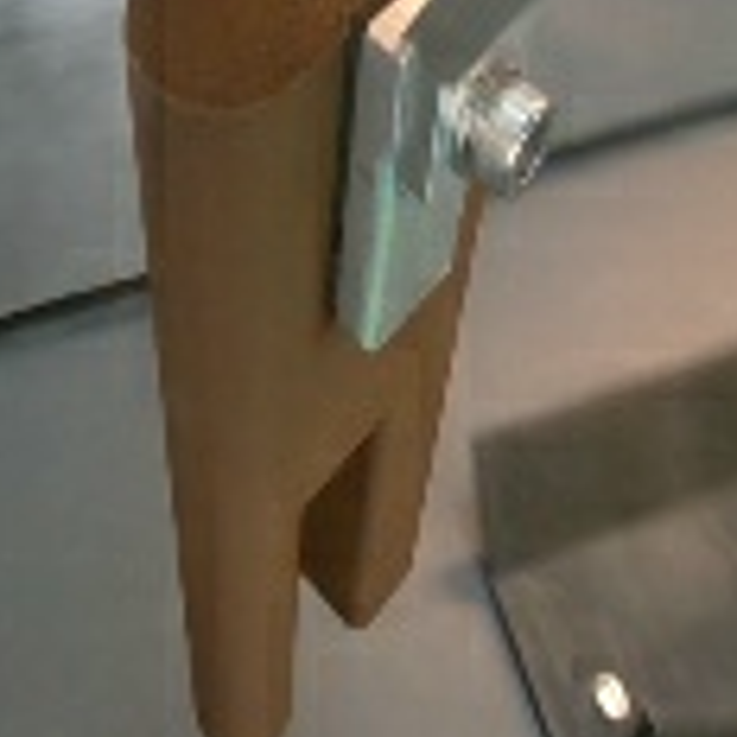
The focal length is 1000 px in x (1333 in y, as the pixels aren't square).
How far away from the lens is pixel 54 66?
40.9cm

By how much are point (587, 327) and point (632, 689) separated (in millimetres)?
129

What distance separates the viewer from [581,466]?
1.227 feet

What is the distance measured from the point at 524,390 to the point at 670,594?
0.281 ft

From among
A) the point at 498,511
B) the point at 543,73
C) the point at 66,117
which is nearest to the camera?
the point at 498,511

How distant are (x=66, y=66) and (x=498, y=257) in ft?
0.65

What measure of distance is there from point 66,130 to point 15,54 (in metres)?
0.03

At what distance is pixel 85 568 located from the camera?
0.37 meters

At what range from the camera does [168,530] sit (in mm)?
377

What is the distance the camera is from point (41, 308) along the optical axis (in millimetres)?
418

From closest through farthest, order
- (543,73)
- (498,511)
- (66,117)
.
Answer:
(498,511) < (66,117) < (543,73)

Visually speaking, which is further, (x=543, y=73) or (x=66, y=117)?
(x=543, y=73)

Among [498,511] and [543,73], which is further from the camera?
[543,73]

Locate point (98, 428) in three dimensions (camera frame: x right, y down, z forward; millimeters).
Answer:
(-110, 18, 397)

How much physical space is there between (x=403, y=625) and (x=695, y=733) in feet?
0.37

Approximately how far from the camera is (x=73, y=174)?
0.41 m

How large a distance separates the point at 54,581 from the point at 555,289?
0.23m

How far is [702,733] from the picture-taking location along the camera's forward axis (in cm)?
28.8

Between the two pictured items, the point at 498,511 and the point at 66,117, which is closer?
the point at 498,511

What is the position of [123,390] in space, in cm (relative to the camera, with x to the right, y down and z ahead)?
(-10.2, 0.7, 40.7)

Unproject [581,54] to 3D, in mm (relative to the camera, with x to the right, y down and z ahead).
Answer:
(97, -109, 478)

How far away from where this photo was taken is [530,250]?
1.503 ft

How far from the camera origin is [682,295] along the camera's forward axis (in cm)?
45.1
